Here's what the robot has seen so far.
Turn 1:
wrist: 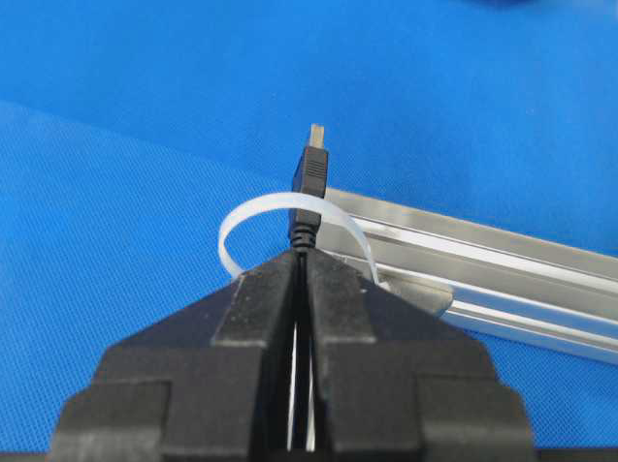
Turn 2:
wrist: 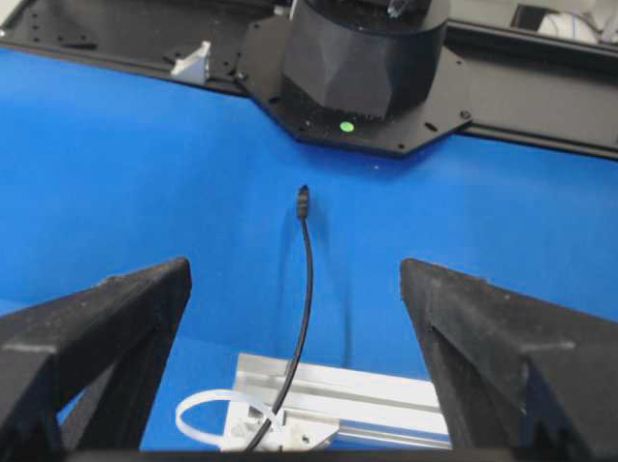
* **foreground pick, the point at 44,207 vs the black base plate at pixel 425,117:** point at 44,207
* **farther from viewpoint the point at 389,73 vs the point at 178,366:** point at 389,73
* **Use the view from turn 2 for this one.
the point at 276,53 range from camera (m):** 0.554
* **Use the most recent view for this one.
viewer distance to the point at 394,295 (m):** 0.417
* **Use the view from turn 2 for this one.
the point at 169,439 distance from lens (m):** 0.332
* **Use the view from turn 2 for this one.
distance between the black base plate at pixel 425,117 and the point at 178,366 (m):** 0.293
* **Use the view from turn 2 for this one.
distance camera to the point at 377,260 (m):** 0.436
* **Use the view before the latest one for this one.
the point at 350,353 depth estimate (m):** 0.091
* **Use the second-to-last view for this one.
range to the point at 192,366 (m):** 0.084
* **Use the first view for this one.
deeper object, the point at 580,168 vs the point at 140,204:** point at 580,168
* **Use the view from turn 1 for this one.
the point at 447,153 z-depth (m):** 0.292
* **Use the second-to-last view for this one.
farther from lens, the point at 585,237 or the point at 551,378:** point at 585,237
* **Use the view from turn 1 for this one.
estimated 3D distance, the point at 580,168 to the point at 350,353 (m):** 0.249
